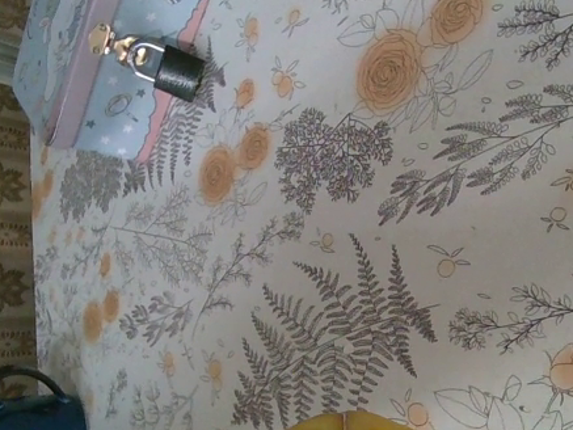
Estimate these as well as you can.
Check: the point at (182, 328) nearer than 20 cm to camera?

No.

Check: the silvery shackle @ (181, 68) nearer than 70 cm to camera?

Yes.

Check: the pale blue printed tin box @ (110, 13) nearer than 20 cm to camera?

No.

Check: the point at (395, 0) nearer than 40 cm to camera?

Yes.

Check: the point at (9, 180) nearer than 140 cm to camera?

Yes.

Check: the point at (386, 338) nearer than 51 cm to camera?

Yes.

